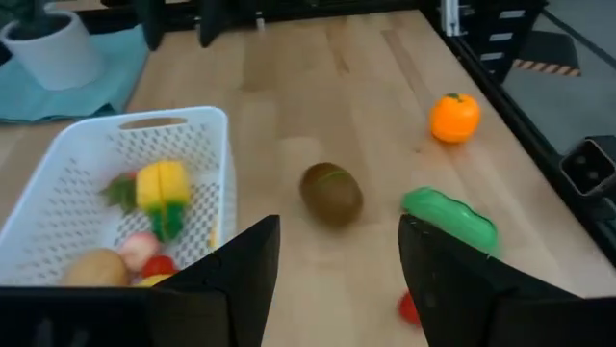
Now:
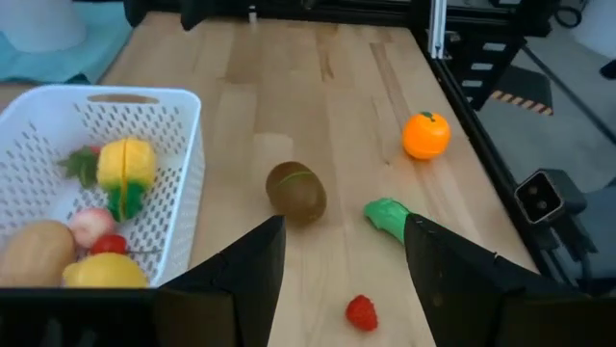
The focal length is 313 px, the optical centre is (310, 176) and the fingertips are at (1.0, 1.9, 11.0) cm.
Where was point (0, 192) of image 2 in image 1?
[55, 226]
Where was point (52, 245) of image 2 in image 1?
[105, 272]
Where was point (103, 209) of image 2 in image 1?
[147, 232]
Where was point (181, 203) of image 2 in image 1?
[220, 218]
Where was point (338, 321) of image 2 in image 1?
[392, 317]
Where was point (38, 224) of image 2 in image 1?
[90, 253]
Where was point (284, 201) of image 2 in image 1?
[321, 204]
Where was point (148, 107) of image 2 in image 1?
[176, 128]
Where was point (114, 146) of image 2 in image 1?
[148, 170]
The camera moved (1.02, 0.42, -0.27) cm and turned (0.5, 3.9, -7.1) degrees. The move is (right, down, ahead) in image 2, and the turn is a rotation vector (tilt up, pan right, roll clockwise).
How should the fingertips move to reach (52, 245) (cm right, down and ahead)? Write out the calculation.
Same point in image 1: (105, 272)
Lens distortion: small, but the parallax is too slight for a reliable depth
Depth by eye ≈ 23.2 cm
Right of the camera ≈ -19.5 cm
Down from the camera ≈ 5.2 cm
From the fingertips = (right, down, depth) − fingertips = (-19.5, 5.2, 23.2) − (1.0, 1.9, 11.0) = (-20.5, 3.3, 12.2) cm
Would closing now pinch that exact spot? no
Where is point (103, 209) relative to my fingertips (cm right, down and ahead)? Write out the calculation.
Same point in image 1: (147, 232)
Lens distortion: small
Without the rotation = (147, 232) rotated by (-0.5, -3.9, 7.1) degrees = (112, 214)
Shift in x = 112 − 103 = 9 px, too small to triangulate
Depth by eye ≈ 26.3 cm
Right of the camera ≈ -17.7 cm
Down from the camera ≈ 2.8 cm
From the fingertips = (right, down, depth) − fingertips = (-17.7, 2.8, 26.3) − (1.0, 1.9, 11.0) = (-18.7, 0.9, 15.3) cm
Would closing now pinch that exact spot? no
